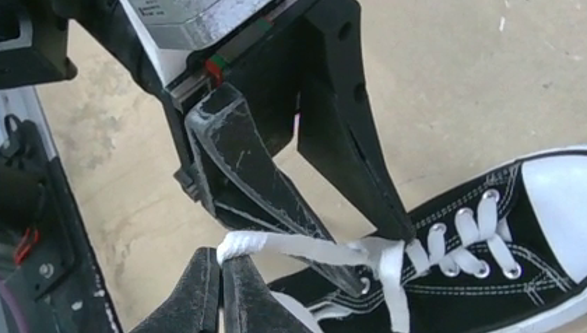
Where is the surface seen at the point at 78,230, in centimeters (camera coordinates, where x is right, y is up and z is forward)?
(-20.7, -6.1, 56.3)

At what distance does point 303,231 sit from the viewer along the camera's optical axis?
0.265 meters

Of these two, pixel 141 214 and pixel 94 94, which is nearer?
pixel 141 214

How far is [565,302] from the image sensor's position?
322mm

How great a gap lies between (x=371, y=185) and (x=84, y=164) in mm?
398

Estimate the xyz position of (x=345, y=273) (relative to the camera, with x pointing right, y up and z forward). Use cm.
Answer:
(2.7, -5.7, 32.7)

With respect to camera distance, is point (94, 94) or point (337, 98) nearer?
point (337, 98)

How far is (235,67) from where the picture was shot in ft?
0.740

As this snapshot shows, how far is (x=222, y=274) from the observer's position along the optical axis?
0.392ft

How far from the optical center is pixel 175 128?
252mm

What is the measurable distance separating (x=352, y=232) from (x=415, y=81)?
4.41 inches

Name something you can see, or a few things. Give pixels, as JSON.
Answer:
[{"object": "flat white shoelace", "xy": [296, 248]}]

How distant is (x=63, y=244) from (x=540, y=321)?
0.420 meters

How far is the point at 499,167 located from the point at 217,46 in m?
0.196

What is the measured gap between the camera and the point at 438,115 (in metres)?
0.415

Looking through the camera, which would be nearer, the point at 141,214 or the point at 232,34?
the point at 232,34

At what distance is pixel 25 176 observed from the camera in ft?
1.897

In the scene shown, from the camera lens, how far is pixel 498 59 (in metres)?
0.405
